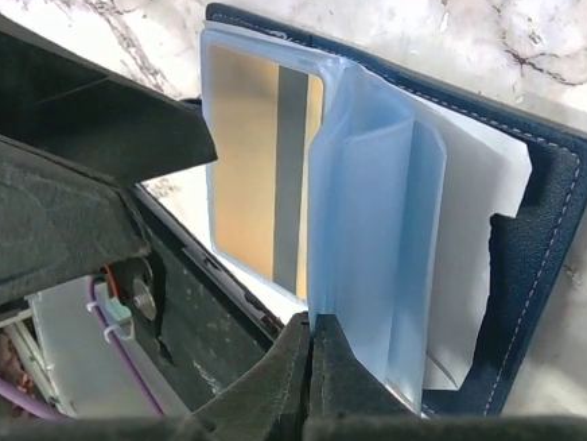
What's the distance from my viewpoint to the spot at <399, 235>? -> 5.7 in.
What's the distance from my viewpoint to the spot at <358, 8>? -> 6.2 in.
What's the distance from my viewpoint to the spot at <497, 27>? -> 4.9 in.
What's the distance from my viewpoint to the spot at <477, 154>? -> 5.1 in.
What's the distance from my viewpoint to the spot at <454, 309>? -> 5.8 in.
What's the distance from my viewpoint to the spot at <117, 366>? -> 19.7 in.
